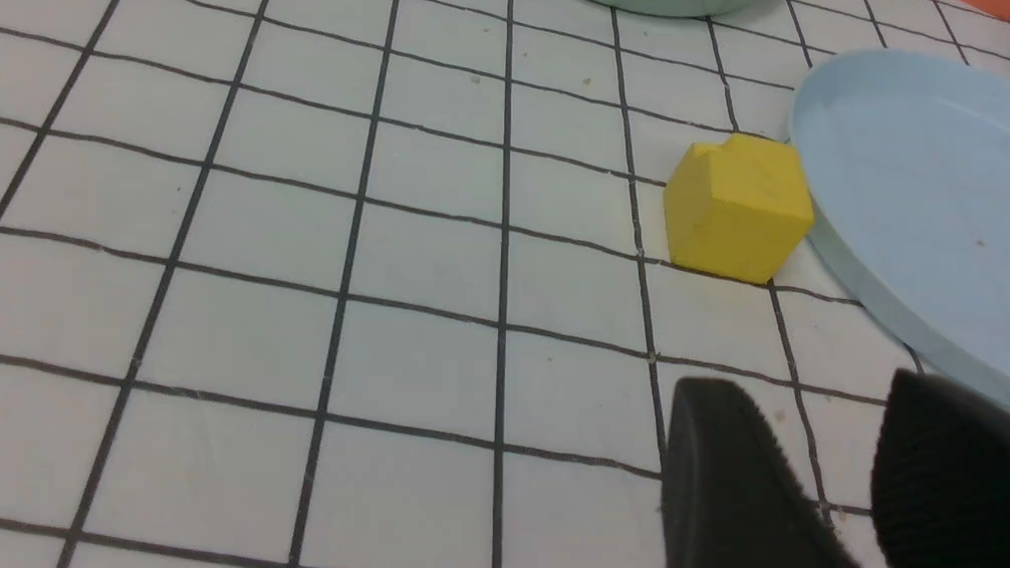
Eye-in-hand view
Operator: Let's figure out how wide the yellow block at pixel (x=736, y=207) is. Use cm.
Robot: 5.5
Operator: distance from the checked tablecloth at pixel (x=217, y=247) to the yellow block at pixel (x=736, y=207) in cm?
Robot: 16.6
